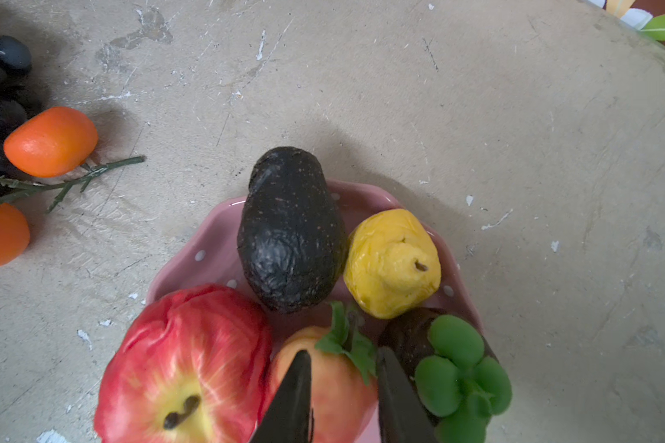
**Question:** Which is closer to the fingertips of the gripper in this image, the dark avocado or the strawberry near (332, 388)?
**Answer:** The strawberry.

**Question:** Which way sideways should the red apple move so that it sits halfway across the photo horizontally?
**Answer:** Right.

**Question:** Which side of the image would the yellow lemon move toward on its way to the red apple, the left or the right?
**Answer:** Left.

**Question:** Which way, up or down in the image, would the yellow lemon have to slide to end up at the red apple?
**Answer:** Down.

